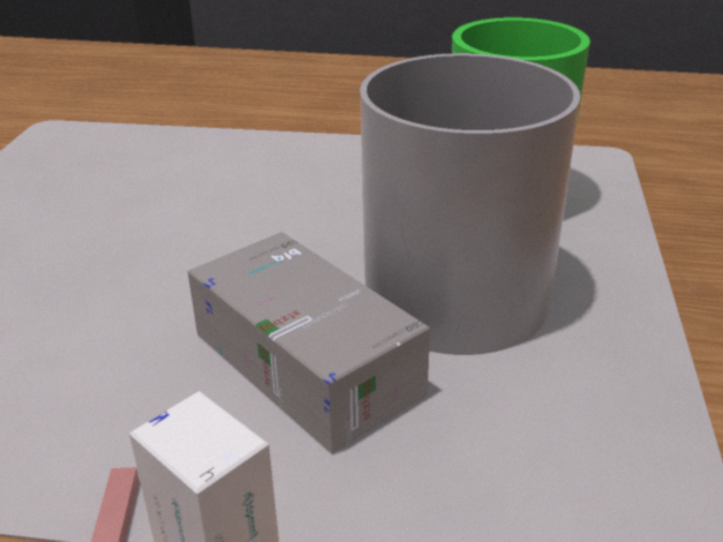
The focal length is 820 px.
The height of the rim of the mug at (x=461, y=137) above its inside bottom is 102 mm.
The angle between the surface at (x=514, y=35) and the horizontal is 90°.
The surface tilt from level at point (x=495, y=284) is 89°.
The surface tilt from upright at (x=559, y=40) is 0°.
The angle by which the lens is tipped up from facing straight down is 57°.
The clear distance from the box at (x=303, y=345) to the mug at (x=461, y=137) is 15 mm.
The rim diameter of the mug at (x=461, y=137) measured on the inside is 84 mm.
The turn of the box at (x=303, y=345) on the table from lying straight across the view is 50°.
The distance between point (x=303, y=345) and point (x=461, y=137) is 97 mm.
